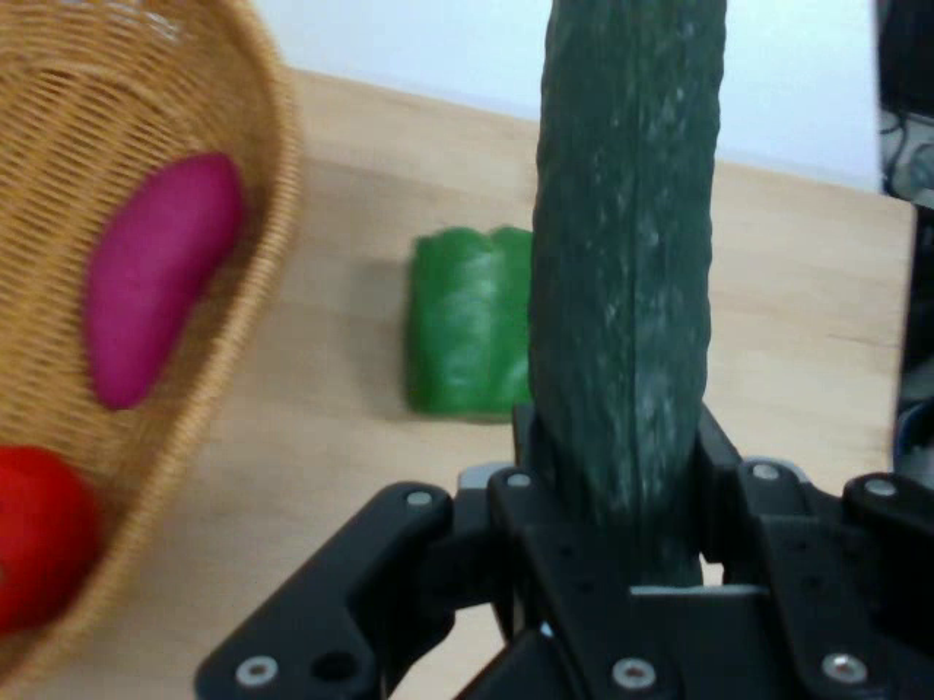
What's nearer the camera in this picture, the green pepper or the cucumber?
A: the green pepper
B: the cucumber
B: the cucumber
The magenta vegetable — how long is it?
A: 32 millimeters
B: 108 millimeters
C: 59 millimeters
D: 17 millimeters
B: 108 millimeters
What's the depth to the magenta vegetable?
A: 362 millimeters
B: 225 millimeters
A: 362 millimeters
